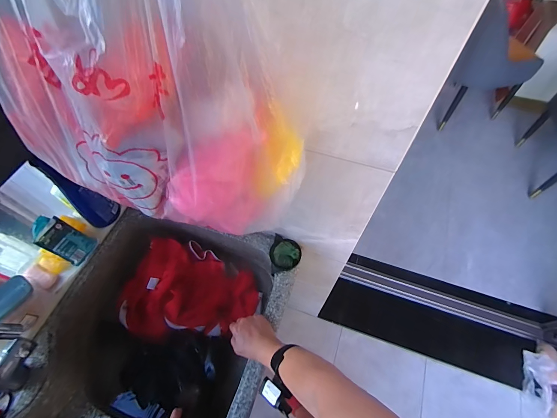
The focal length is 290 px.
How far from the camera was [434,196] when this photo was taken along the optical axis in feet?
6.14

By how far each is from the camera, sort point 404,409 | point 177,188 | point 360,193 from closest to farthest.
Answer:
point 177,188
point 360,193
point 404,409

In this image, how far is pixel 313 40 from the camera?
1.024 ft

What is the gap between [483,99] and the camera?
85.60 inches

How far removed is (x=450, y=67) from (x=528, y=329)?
170.0 centimetres

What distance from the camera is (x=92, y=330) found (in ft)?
2.49

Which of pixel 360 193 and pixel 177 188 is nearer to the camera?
pixel 177 188

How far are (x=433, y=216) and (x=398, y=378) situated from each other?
2.961 feet

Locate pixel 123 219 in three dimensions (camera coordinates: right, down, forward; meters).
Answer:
(-0.443, 0.030, 0.820)

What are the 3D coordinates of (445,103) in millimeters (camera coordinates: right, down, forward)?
(1123, -709, 1930)

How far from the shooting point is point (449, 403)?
127.8 centimetres

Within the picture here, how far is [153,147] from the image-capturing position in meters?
0.29

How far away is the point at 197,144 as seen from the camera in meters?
0.27

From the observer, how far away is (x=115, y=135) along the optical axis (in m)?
0.26

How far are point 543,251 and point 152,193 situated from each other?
214.4 cm

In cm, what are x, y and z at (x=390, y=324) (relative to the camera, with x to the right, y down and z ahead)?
(55.2, 57.1, 141.7)

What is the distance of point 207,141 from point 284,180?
0.346 ft

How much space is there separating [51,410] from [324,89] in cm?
91.4

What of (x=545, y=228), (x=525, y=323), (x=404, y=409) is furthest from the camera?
(x=545, y=228)

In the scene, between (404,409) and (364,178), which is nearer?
(364,178)

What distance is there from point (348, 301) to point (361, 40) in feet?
4.30

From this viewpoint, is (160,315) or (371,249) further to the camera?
(371,249)

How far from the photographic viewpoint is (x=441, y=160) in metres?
1.98
